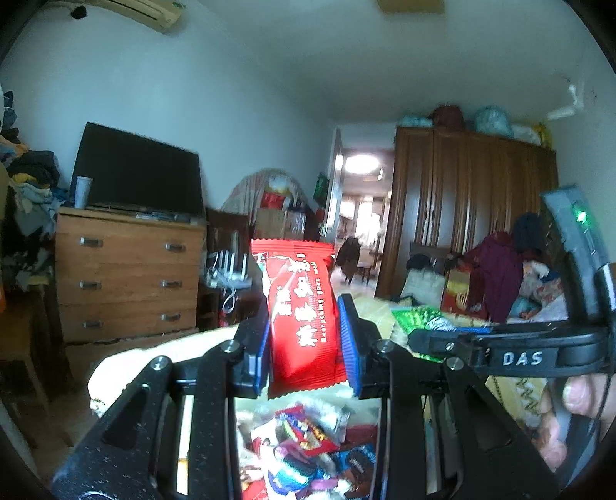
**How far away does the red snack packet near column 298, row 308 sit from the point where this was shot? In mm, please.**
Depth: 95 millimeters.

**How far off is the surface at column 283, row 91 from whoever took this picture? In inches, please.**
82.1 inches or so.

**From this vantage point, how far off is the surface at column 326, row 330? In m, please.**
0.093 meters, roughly.

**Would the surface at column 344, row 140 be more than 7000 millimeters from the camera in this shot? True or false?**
false

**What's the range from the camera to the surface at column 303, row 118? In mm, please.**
That's 2471 millimeters.

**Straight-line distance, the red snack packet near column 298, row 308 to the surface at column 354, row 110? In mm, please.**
It comes to 3075 millimeters.

